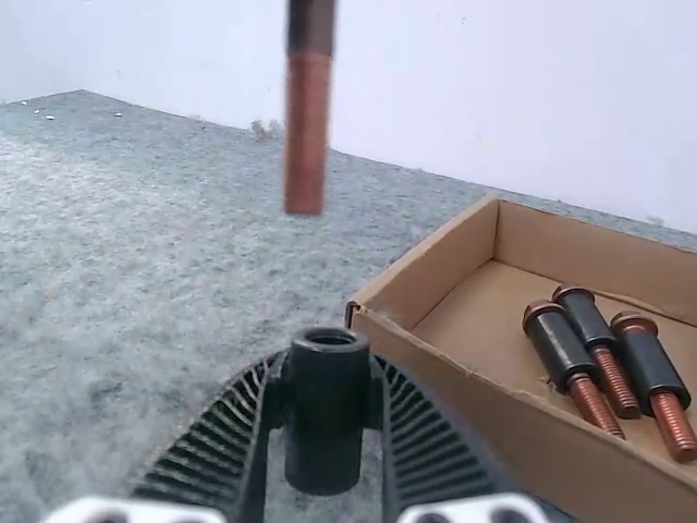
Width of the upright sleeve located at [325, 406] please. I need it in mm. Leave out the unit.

21

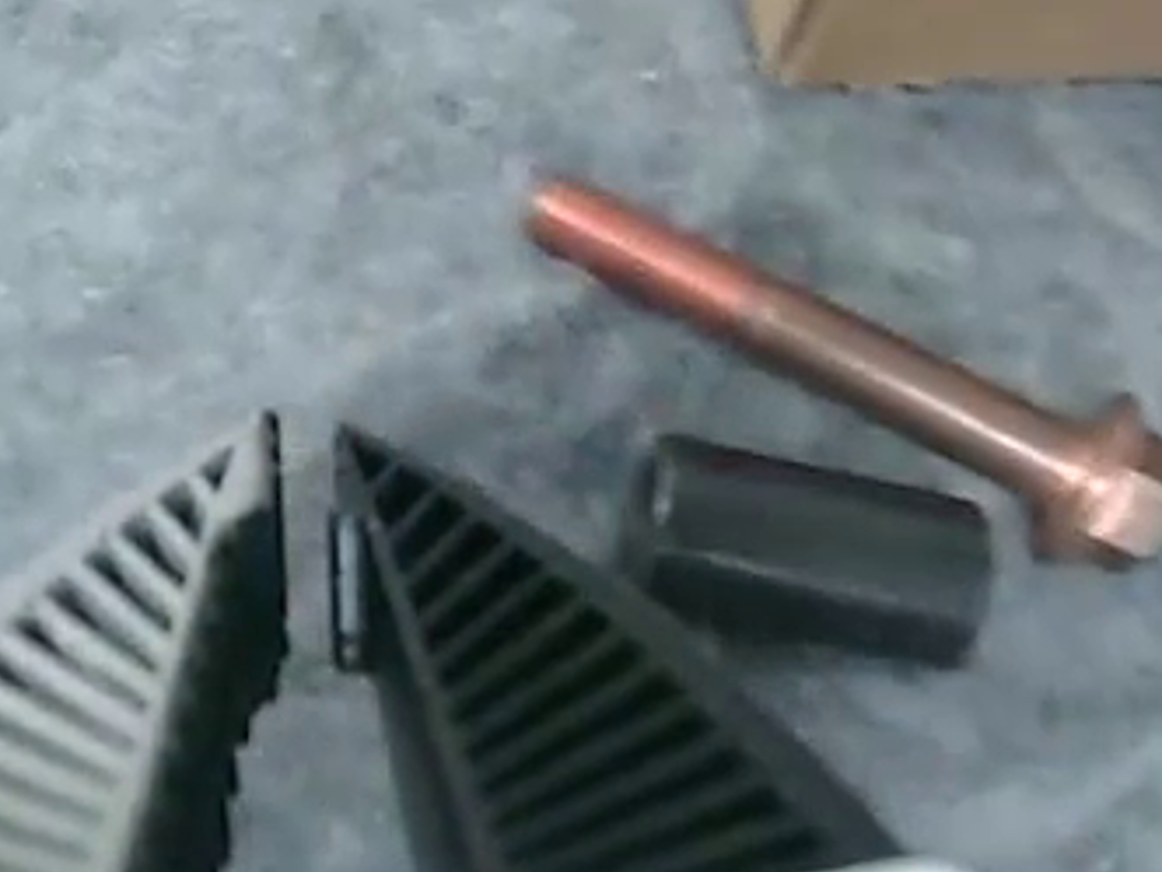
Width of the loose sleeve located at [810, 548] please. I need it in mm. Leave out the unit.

17

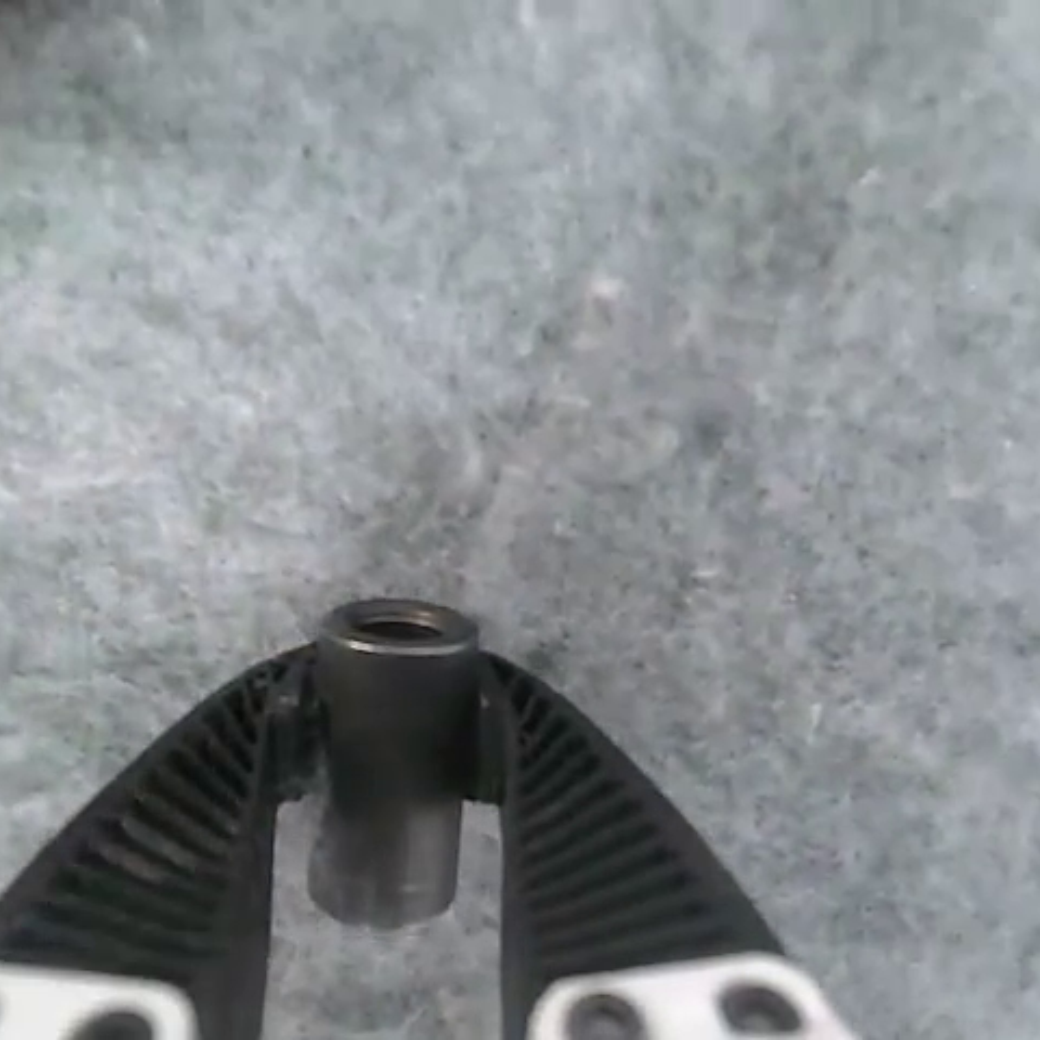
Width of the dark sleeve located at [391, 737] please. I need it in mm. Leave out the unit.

19

